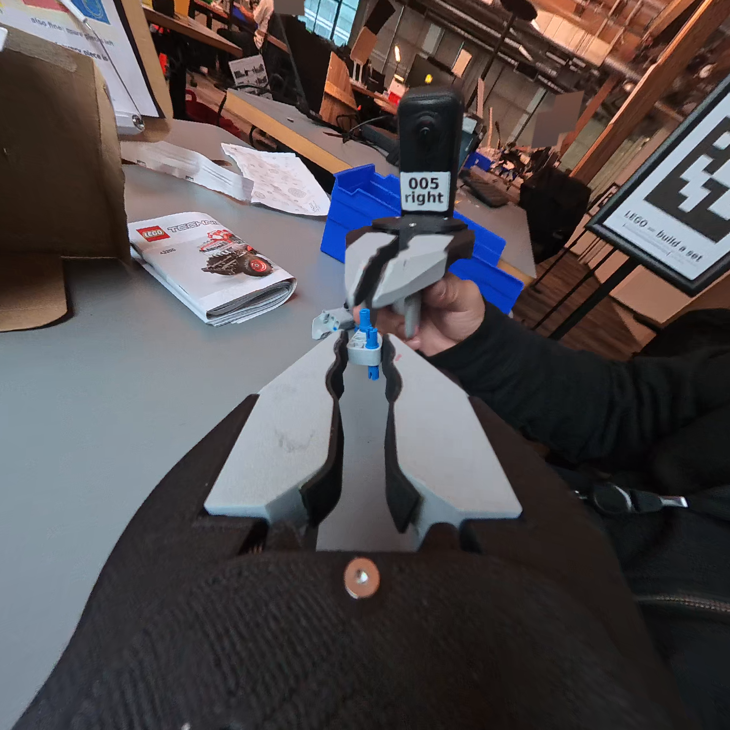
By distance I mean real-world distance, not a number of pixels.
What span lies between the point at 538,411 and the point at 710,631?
7.44 inches

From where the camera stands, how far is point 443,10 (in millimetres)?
4799

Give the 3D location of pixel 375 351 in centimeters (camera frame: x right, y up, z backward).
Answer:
(0.5, 0.6, -13.2)

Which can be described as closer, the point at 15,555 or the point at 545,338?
the point at 15,555

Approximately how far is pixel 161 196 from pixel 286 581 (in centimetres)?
47.2

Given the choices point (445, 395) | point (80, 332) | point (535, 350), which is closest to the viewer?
point (445, 395)

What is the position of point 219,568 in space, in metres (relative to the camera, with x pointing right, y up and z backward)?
(-0.024, -0.034, -0.051)

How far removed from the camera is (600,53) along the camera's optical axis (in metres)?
4.49

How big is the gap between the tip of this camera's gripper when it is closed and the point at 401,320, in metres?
0.11

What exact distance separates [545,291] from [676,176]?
11.075ft

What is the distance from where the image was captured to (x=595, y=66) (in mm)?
4605

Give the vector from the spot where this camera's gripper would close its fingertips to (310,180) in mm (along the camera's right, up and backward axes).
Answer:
(-101, 330, -421)

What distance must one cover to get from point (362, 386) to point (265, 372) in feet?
0.29

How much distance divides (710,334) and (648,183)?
0.56 metres

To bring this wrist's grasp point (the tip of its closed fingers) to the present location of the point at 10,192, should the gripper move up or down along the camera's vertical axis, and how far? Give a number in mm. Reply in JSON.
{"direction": "up", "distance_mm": 101}

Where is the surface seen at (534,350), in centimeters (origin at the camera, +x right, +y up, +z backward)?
(18.3, 1.6, -33.1)

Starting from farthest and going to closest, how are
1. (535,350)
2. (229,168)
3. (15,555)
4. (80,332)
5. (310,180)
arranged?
(310,180)
(229,168)
(535,350)
(80,332)
(15,555)

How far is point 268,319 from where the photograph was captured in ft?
0.99

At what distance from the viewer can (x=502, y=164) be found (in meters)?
3.29

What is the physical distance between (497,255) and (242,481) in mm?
612

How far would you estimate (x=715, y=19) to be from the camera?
2293 millimetres

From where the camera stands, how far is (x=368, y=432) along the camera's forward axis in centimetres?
25.5

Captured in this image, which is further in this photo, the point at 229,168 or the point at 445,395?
the point at 229,168

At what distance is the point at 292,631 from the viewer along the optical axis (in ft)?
0.14

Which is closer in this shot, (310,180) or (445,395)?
(445,395)

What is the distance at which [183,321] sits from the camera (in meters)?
0.26

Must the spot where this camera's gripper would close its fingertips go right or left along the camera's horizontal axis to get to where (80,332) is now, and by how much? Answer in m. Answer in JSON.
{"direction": "left", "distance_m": 0.196}
